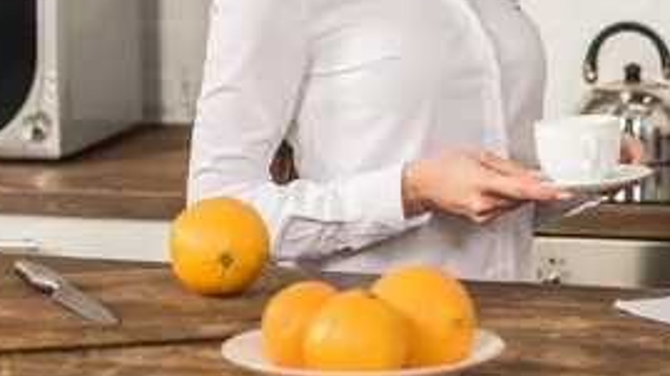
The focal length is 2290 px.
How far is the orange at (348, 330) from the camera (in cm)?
192.9
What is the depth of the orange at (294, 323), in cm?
197.1
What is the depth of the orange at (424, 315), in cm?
197.0
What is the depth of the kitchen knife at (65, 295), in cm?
230.7
